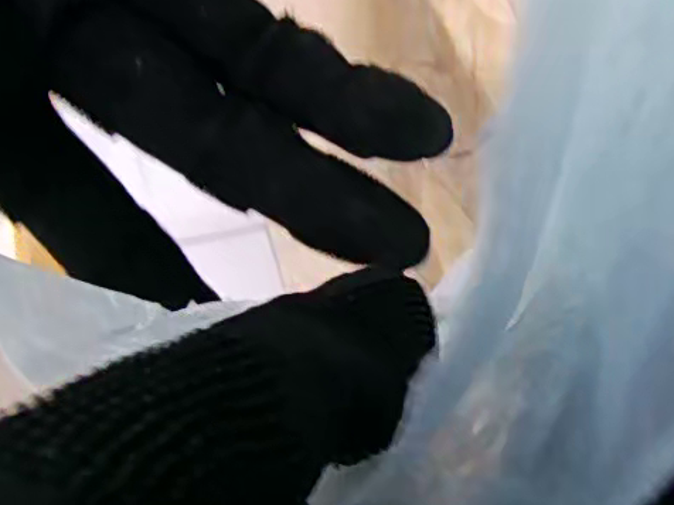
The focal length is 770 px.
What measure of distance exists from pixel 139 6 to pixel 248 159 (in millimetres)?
39

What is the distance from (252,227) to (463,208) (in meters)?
0.34

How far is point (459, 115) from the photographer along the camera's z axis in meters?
0.26

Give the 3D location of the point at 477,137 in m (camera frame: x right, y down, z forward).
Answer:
(0.045, -0.036, 0.243)

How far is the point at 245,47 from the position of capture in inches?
6.68

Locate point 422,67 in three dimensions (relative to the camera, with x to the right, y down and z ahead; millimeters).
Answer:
(32, -67, 279)

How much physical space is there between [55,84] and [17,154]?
0.02 metres

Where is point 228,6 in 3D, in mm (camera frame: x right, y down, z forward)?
(-22, -52, 169)

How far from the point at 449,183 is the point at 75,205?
13.4 cm

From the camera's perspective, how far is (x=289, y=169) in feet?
0.54

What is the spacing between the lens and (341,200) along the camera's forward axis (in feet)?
0.53

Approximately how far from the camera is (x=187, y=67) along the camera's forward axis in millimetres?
168

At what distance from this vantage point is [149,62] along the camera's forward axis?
0.17 metres

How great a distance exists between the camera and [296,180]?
0.16 meters

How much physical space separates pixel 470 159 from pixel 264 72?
0.10 m

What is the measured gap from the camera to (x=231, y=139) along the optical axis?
165 millimetres

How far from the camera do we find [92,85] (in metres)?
0.17
